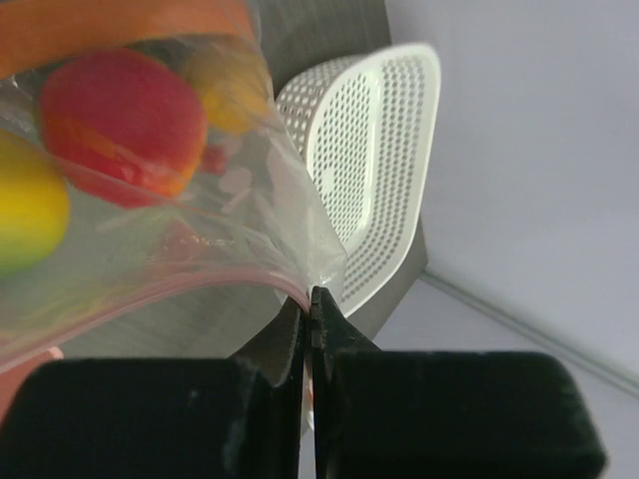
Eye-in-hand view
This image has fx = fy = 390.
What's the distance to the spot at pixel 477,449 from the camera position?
Depth: 0.029 m.

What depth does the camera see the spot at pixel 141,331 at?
It's about 0.414 m away.

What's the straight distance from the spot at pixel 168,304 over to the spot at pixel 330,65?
Around 0.310 m.

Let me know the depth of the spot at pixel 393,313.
About 1.031 m.

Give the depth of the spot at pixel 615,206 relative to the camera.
Roughly 0.497 m.

